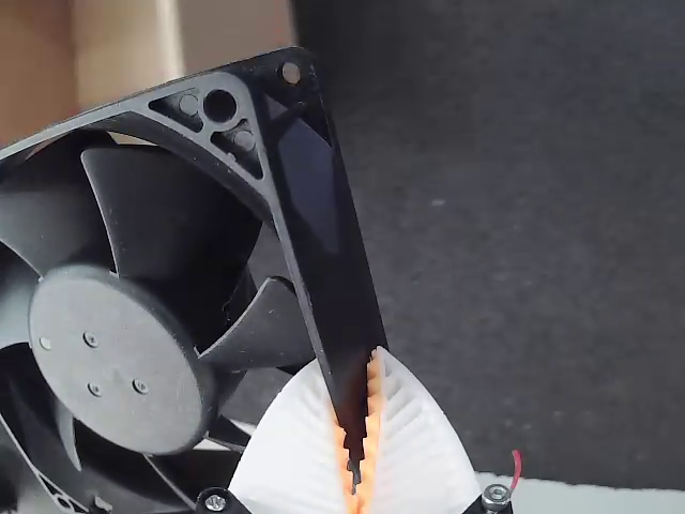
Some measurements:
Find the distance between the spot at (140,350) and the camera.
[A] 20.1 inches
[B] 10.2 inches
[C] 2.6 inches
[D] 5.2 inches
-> D
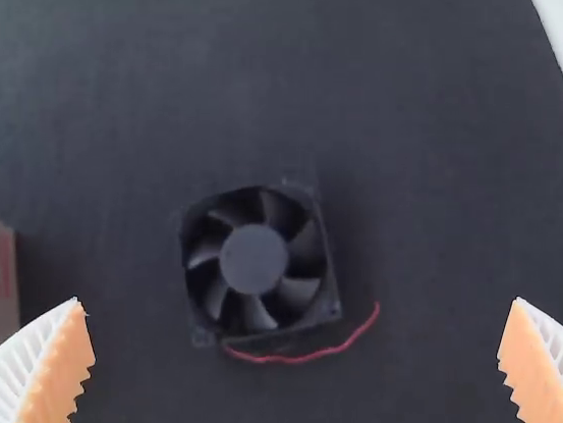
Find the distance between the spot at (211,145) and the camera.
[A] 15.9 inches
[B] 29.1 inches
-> A
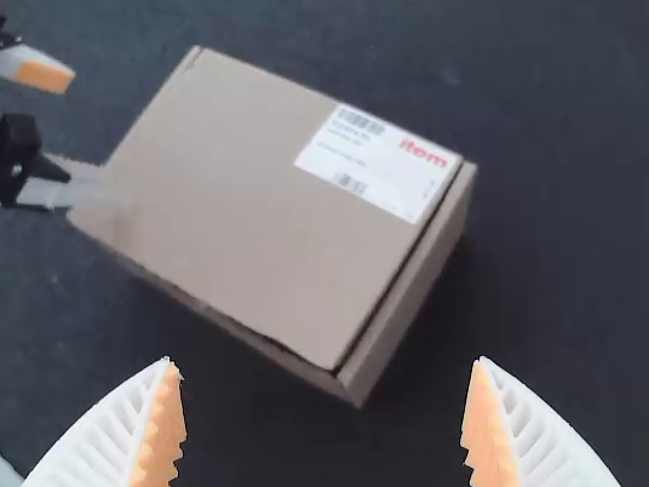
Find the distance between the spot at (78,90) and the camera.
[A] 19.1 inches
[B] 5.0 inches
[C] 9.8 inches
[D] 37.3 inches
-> A
